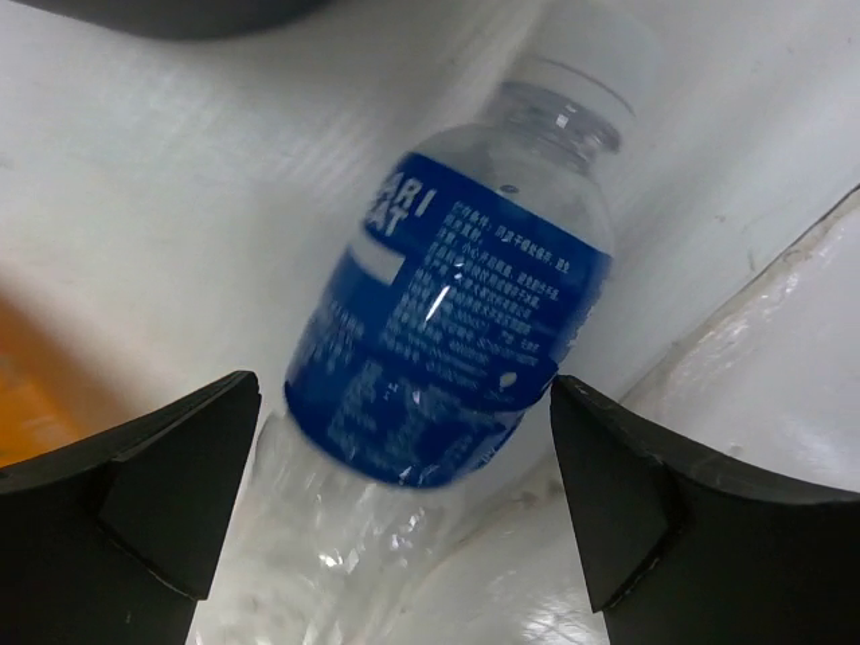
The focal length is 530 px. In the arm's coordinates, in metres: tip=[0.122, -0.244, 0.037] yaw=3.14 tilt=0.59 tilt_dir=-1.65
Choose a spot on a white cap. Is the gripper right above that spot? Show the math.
White cap: at (589, 54)
Spot straight below the gripper: (401, 386)
Offset right in the image: about 0.055 m
Offset up in the image: about 0.090 m
Image right, in the arm's axes = (cos(yaw), sin(yaw)) = (cos(3.14), sin(3.14)) = (-1.000, 0.002)
Image up, in the arm's axes = (-sin(yaw), cos(yaw)) = (-0.002, -1.000)
Move = offset right * image right + offset up * image up = 0.055 * (-1.000, 0.002) + 0.090 * (-0.002, -1.000) = (-0.055, -0.090) m
New position = tip + move = (0.122, -0.244) + (-0.055, -0.090) = (0.067, -0.334) m
Distance to move = sqrt((-0.055)^2 + (-0.090)^2) = 0.105 m
Lined up (within 0.02 m)? 0.105 >= 0.02, so no
